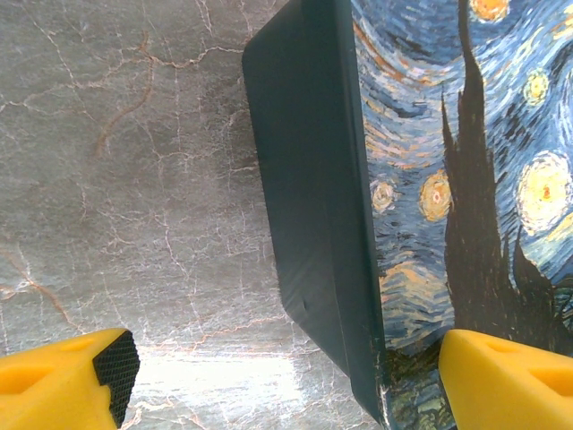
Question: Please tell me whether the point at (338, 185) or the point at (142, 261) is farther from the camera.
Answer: point at (142, 261)

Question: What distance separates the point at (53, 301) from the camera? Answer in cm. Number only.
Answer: 12.3

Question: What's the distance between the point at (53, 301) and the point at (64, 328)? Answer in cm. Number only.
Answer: 1.1

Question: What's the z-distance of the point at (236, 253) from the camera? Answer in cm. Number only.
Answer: 14.6

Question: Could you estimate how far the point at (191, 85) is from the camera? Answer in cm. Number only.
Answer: 12.9

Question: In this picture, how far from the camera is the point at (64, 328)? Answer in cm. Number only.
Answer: 12.6

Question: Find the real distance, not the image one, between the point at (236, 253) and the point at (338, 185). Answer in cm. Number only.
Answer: 7.6

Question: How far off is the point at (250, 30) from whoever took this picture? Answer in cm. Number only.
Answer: 13.4

